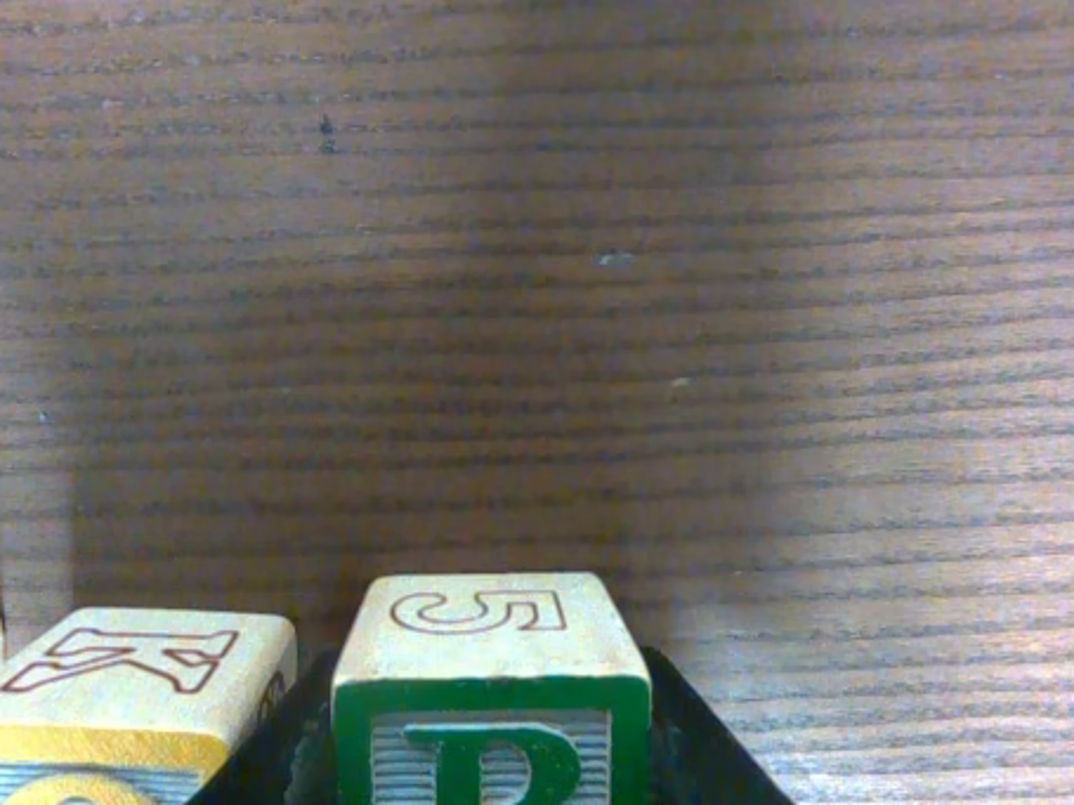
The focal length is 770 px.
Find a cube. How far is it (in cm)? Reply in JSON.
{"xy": [494, 699], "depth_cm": 7.1}
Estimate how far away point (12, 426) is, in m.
0.097
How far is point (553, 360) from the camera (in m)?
0.097
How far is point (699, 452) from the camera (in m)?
0.099
